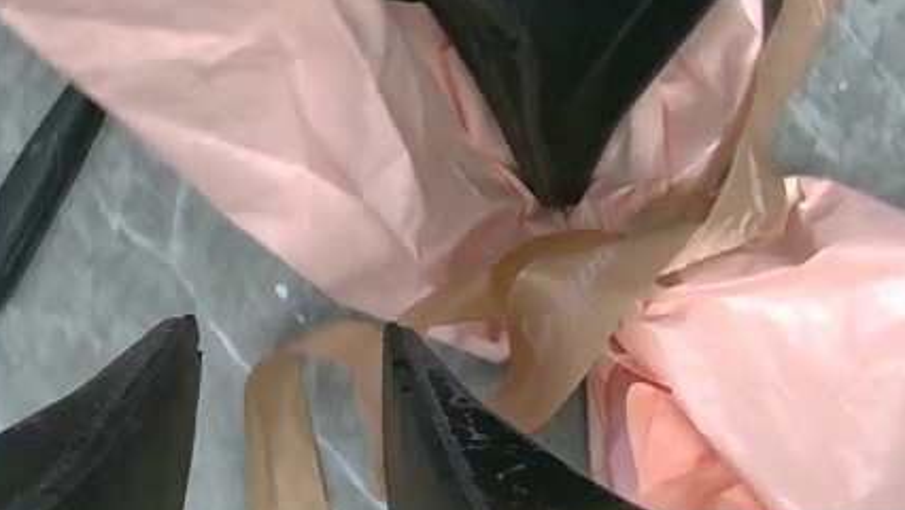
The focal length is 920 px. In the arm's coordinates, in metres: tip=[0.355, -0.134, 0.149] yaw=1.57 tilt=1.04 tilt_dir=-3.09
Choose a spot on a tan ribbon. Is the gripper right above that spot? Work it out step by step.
Tan ribbon: pixel (564, 287)
Going straight down, the gripper lands at: (347, 359)
Offset right in the picture ~ 0.057 m
Offset up in the picture ~ 0.017 m
Picture right, in the arm's axes = (cos(yaw), sin(yaw)) = (cos(1.57), sin(1.57)) = (0.001, 1.000)
Picture up, in the arm's axes = (-sin(yaw), cos(yaw)) = (-1.000, 0.001)
Move = offset right * picture right + offset up * picture up = 0.057 * (0.001, 1.000) + 0.017 * (-1.000, 0.001) = (-0.017, 0.057) m
Goal = tip + move = (0.355, -0.134) + (-0.017, 0.057) = (0.338, -0.077) m
Length of the move = sqrt((-0.017)**2 + 0.057**2) = 0.059 m
Lined up (within 0.02 m)? 0.059 >= 0.02, so no
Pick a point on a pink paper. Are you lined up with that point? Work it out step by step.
Pink paper: pixel (876, 368)
Going straight down, the gripper lands at: (347, 359)
Offset right in the picture ~ 0.135 m
Offset up in the picture ~ -0.002 m
Picture right, in the arm's axes = (cos(yaw), sin(yaw)) = (cos(1.57), sin(1.57)) = (0.001, 1.000)
Picture up, in the arm's axes = (-sin(yaw), cos(yaw)) = (-1.000, 0.001)
Move = offset right * picture right + offset up * picture up = 0.135 * (0.001, 1.000) + (-0.002) * (-1.000, 0.001) = (0.002, 0.135) m
Goal = tip + move = (0.355, -0.134) + (0.002, 0.135) = (0.357, 0.001) m
Length of the move = sqrt(0.002**2 + 0.135**2) = 0.135 m
Lined up (within 0.02 m)? 0.135 >= 0.02, so no
